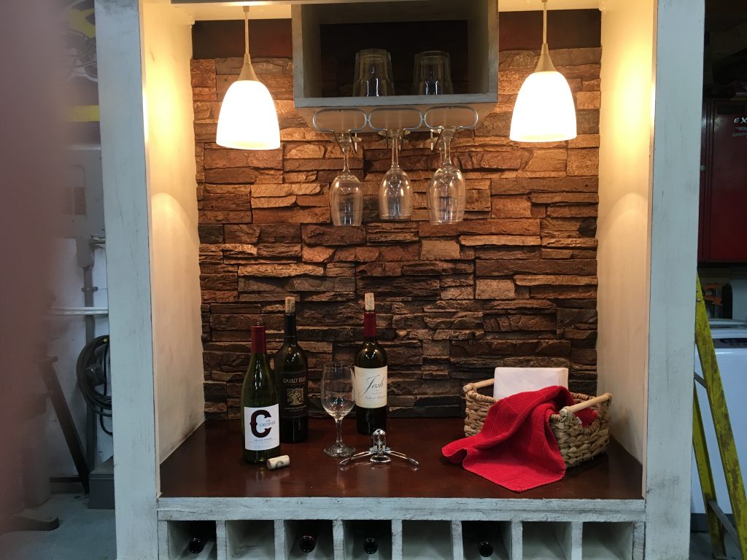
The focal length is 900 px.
Q1. How far is the wine glass on upper shelf at [446, 187] from me, looking through this camera?
A1. The depth is 6 feet.

Q2. The green wine bottle at [292, 382] less wide than 0.1 feet? (yes/no)
A2. no

Q3. The wine glass on upper shelf at [446, 187] less wide than 0.12 feet? (yes/no)
A3. no

Q4. Okay, and how long is the wicker basket?
A4. Maybe 1 foot.

Q5. is the dark wine bottle at [370, 375] thinner than 0.36 feet across
(yes/no)
A5. yes

Q6. How long do you think the green wine bottle at [292, 382] is?
A6. I make the green wine bottle at [292, 382] about 1 foot.

